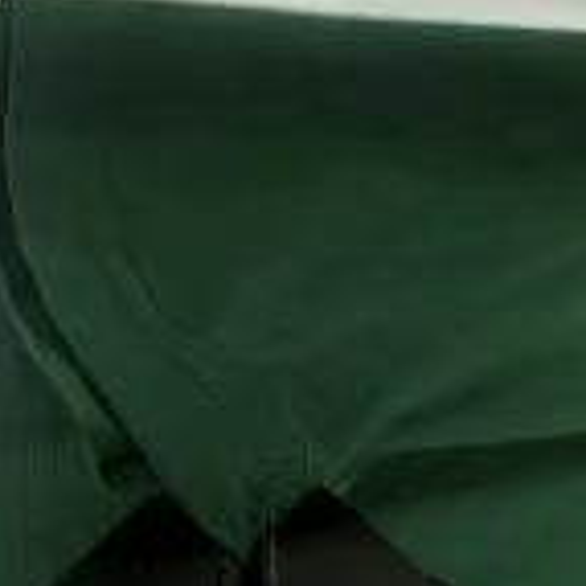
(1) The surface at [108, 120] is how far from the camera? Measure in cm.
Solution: It's roughly 21.5 centimetres from the lens.
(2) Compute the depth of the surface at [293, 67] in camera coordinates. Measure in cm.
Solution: 22.9 centimetres.
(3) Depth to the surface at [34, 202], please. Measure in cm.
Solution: Approximately 20.7 centimetres.
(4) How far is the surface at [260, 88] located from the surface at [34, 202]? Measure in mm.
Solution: Looks like 58 millimetres.
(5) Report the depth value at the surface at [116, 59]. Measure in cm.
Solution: It's roughly 21.3 centimetres from the lens.
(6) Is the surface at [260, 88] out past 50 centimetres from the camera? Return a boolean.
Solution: false
